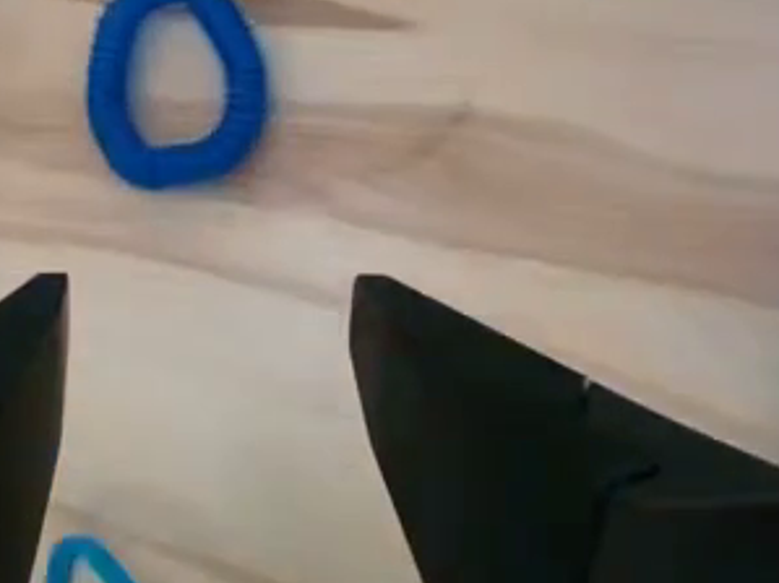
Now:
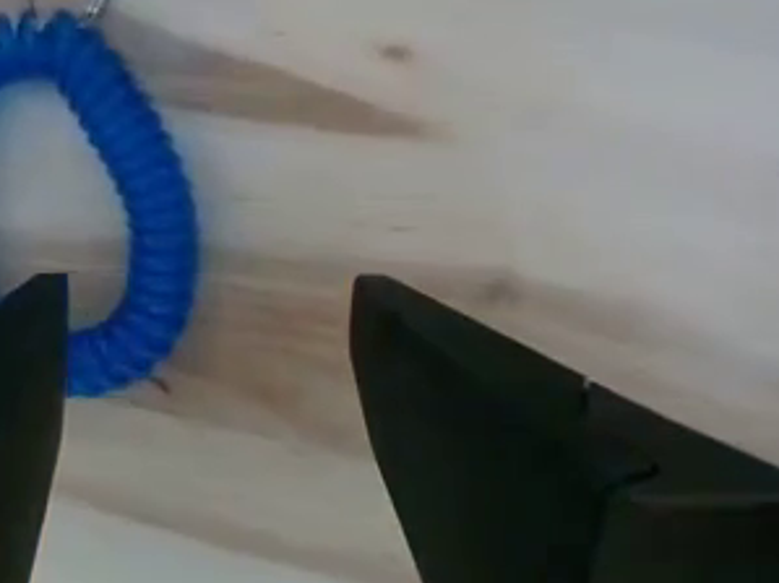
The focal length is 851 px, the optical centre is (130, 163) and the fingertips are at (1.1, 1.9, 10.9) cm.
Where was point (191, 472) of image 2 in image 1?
[259, 243]
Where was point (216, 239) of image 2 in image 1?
[281, 95]
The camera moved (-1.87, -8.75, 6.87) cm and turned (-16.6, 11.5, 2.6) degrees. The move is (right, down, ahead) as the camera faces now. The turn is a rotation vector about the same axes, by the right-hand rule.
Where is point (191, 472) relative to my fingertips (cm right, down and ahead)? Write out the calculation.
In image 1: (259, 243)
Lens distortion: small
Without the rotation = (259, 243) rotated by (16.6, -11.5, -2.6) degrees = (85, -8)
Disparity in y = -8 - 472 = -480 px
Pixels from centre = -8 - 163 = -171 px
Depth = (focal length × move down - pixels from centre × move ahead) / disparity = (851 × (-8.75) - (-171) × 6.87) / (-480) = (-7446.25 - (-1174.77)) / (-480) = -6271.48 / (-480) = 13.1 cm
Right of the camera = (x - centre x) × depth / focal length = (191 - 130) × 13.1 / 851 = 0.9 cm
Down from the camera = (y - centre y) × depth / focal length = (472 - 163) × 13.1 / 851 = 4.8 cm
From the fingertips = (right, down, depth) - fingertips = (0.9, 4.8, 13.1) - (1.1, 1.9, 10.9) = (-0.2, 2.9, 2.2) cm
Would closing now pinch that exact spot? no
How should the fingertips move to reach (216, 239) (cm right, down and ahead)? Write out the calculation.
In image 1: (281, 95)
Lens distortion: small
Without the rotation = (281, 95) rotated by (16.6, -11.5, -2.6) degrees = (103, -168)
Disparity in y = -168 - 239 = -407 px
Pixels from centre = -168 - 163 = -331 px
Depth = (focal length × move down - pixels from centre × move ahead) / disparity = (851 × (-8.75) - (-331) × 6.87) / (-407) = (-7446.25 - (-2273.97)) / (-407) = -5172.28 / (-407) = 12.7 cm
Right of the camera = (x - centre x) × depth / focal length = (216 - 130) × 12.7 / 851 = 1.3 cm
Down from the camera = (y - centre y) × depth / focal length = (239 - 163) × 12.7 / 851 = 1.1 cm
From the fingertips = (right, down, depth) - fingertips = (1.3, 1.1, 12.7) - (1.1, 1.9, 10.9) = (0.2, -0.8, 1.8) cm
Would closing now pinch that exact spot? no
